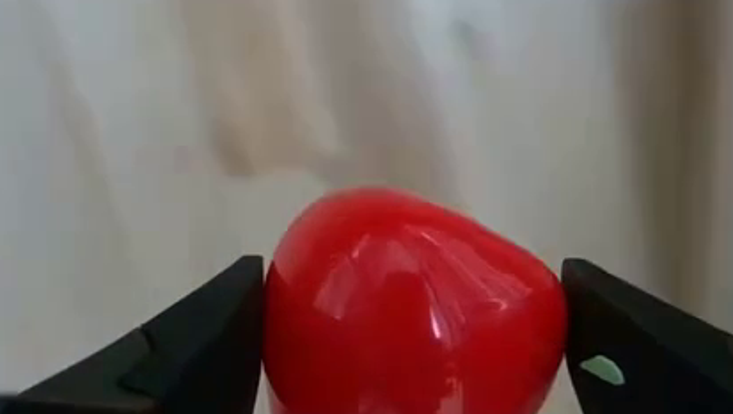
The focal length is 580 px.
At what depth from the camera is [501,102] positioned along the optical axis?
21.7 cm

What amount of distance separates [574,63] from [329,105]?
0.307 feet

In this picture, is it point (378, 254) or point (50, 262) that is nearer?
point (378, 254)

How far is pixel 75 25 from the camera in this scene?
202 millimetres

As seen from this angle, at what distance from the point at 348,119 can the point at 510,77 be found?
6.3cm

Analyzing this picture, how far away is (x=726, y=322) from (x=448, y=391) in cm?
14.5

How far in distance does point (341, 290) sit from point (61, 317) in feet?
0.57

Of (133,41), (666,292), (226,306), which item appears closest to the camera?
(226,306)

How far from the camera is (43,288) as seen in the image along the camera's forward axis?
0.22m

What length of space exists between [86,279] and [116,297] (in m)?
0.01

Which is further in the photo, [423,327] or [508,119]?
[508,119]

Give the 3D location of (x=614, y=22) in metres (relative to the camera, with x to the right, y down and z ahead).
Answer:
(0.093, -0.069, 0.214)

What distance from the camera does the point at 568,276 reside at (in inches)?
3.96

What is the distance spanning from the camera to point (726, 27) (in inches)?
6.90

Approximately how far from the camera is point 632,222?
0.23 meters

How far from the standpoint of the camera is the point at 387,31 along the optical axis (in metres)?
0.21

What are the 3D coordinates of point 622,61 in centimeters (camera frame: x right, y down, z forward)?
(9.7, -5.5, 21.7)

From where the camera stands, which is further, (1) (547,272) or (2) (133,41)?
(2) (133,41)

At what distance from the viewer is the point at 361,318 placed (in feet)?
0.29

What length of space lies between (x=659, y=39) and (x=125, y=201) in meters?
0.21

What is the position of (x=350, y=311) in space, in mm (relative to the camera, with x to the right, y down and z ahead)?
(-2, 16, 89)

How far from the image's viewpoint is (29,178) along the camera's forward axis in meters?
0.21

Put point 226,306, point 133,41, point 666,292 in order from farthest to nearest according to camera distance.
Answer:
point 666,292
point 133,41
point 226,306
